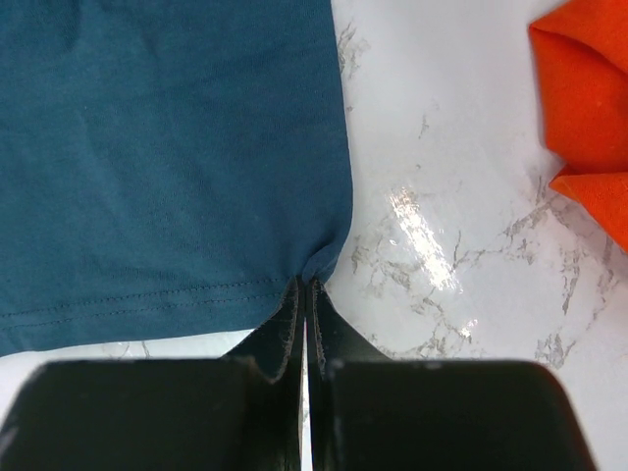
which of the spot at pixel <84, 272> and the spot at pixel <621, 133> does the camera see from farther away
spot at pixel <84, 272>
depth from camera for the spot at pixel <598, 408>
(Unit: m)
0.152
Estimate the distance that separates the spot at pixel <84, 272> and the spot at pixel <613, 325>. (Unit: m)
0.212
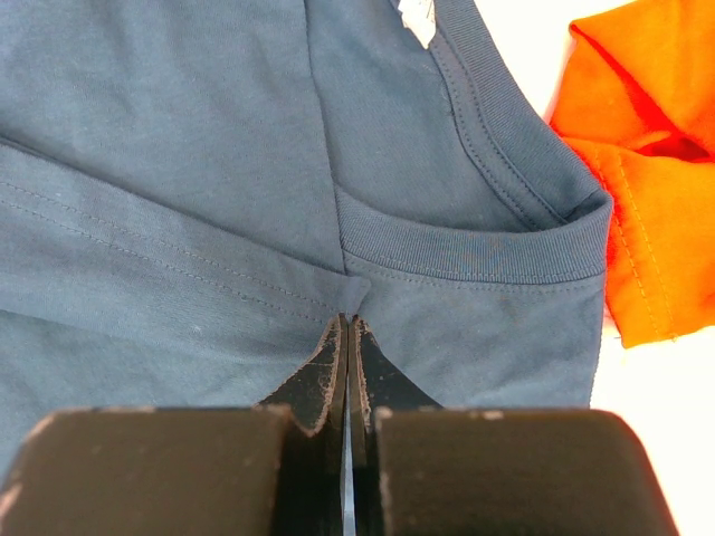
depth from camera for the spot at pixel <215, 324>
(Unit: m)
0.157
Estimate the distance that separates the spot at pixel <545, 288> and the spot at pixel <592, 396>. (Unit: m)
0.049
